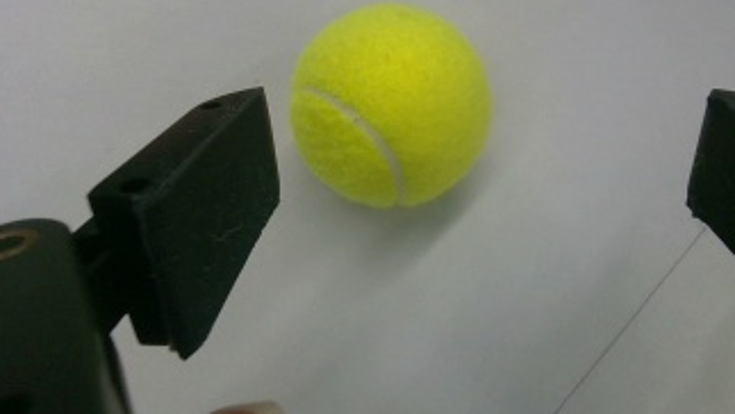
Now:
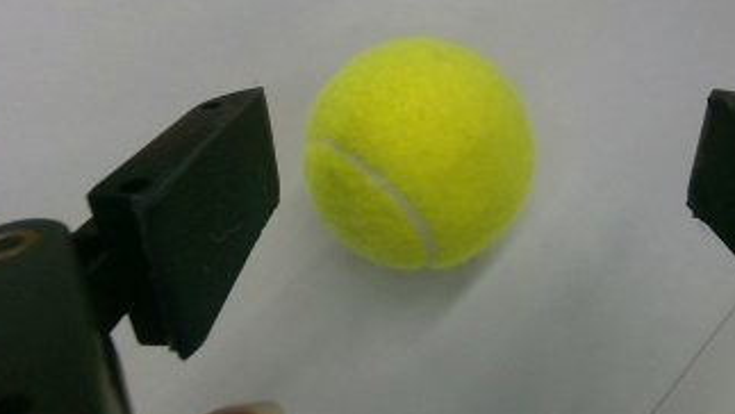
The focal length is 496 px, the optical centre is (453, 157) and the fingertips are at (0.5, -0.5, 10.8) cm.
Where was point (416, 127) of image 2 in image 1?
[382, 69]
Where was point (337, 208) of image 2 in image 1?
[317, 143]
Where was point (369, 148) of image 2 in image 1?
[343, 89]
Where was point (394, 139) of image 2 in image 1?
[364, 80]
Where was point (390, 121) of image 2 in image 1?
[361, 65]
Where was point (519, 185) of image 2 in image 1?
[477, 124]
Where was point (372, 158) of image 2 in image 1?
[345, 96]
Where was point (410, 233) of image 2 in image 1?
[380, 161]
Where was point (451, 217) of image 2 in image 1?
[416, 147]
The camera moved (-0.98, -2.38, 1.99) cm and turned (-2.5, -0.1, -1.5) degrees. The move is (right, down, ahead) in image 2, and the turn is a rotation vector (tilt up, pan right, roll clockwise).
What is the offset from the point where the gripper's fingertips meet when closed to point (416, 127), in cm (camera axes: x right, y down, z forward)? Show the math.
Same point in image 1: (382, 69)
Lens distortion: small
Without the rotation = (382, 69) rotated by (2.5, 0.1, 1.5) degrees = (385, 45)
Disparity in y = 45 − 127 = -82 px
Pixels from centre = 45 − 157 = -112 px
Depth = (focal length × move down − pixels from centre × move ahead) / disparity = (496 × (-2.38) − (-112) × 1.99) / (-82) = (-1180.48 − (-222.88)) / (-82) = -957.6 / (-82) = 11.7 cm
Right of the camera = (x − centre x) × depth / focal length = (416 − 453) × 11.7 / 496 = -0.9 cm
Down from the camera = (y − centre y) × depth / focal length = (127 − 157) × 11.7 / 496 = -0.7 cm
Offset = (right, down, depth) − fingertips = (-0.9, -0.7, 11.7) − (0.5, -0.5, 10.8) = (-1.4, -0.2, 0.9) cm
If I closed now, would that point be between the fingertips? maybe
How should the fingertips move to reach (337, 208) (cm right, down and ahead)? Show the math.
Same point in image 1: (317, 143)
Lens distortion: small
Without the rotation = (317, 143) rotated by (2.5, 0.1, 1.5) degrees = (318, 118)
Disparity in y = 118 − 208 = -90 px
Pixels from centre = 118 − 157 = -39 px
Depth = (focal length × move down − pixels from centre × move ahead) / disparity = (496 × (-2.38) − (-39) × 1.99) / (-90) = (-1180.48 − (-77.61)) / (-90) = -1102.87 / (-90) = 12.3 cm
Right of the camera = (x − centre x) × depth / focal length = (337 − 453) × 12.3 / 496 = -2.9 cm
Down from the camera = (y − centre y) × depth / focal length = (208 − 157) × 12.3 / 496 = 1.3 cm
Offset = (right, down, depth) − fingertips = (-2.9, 1.3, 12.3) − (0.5, -0.5, 10.8) = (-3.4, 1.8, 1.5) cm
If I closed now, would that point be between the fingertips? no
